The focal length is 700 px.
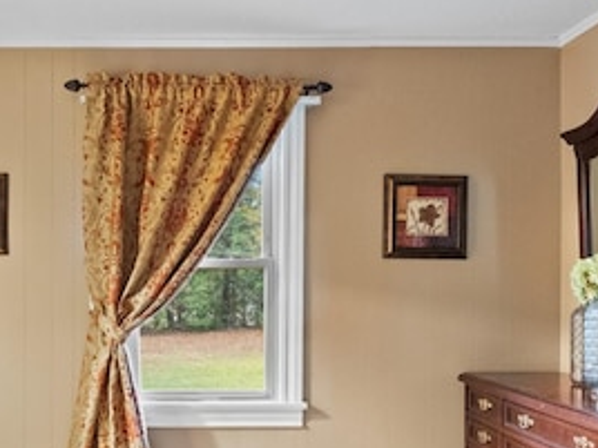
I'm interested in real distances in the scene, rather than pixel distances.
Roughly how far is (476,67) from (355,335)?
141cm

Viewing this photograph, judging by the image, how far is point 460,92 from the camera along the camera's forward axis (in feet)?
12.0

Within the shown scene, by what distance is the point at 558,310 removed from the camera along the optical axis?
360 centimetres

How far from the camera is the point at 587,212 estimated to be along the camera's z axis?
336 cm

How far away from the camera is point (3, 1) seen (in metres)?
2.93

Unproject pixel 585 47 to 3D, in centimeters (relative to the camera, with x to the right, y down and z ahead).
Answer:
(126, -77, 357)

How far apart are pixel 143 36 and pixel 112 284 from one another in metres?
1.18

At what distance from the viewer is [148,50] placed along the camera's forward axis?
3.43 metres

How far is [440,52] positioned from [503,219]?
0.86m

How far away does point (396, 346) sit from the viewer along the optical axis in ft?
11.4

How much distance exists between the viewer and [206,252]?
3.27 m

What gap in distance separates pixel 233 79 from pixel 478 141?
1.22m

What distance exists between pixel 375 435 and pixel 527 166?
1.49m

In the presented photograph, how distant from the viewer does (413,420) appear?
136 inches

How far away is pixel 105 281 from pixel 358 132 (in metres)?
1.40

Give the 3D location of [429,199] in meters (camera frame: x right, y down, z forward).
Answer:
(0.60, -0.10, 3.55)

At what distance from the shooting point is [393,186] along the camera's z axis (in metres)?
3.53

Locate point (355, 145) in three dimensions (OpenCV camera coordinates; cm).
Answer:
(25, -36, 354)
